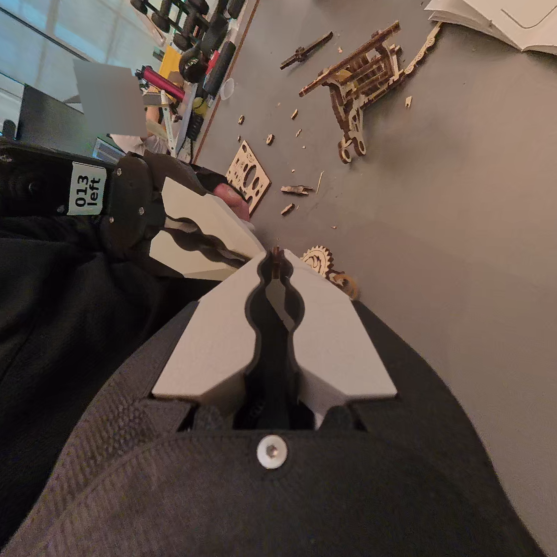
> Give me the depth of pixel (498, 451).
102mm
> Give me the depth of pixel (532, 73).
124mm
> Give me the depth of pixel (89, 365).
209mm
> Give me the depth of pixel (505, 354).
107mm
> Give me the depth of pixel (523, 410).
99mm
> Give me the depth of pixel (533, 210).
111mm
